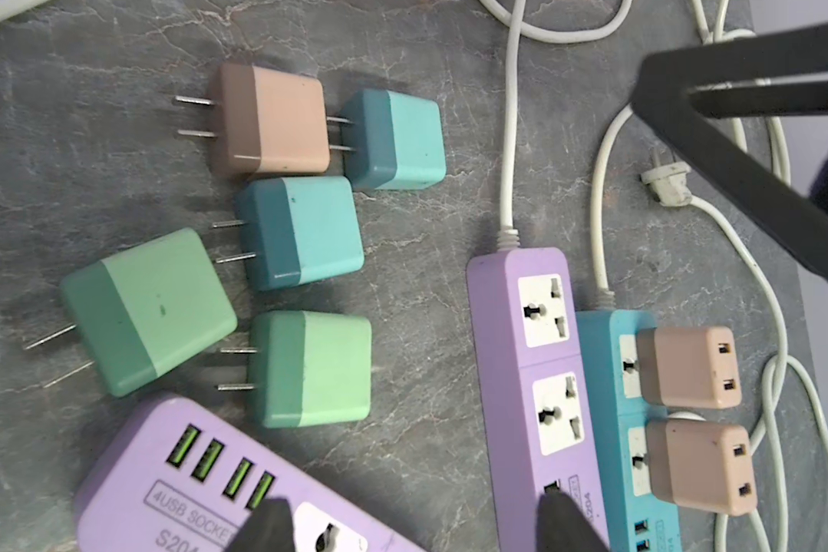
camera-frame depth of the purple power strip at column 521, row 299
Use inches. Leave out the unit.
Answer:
11
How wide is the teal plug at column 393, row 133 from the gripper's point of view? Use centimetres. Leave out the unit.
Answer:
5
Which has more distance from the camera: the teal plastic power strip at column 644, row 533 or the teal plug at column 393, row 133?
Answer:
teal plastic power strip
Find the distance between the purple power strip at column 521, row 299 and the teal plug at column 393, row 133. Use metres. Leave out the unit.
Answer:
0.10
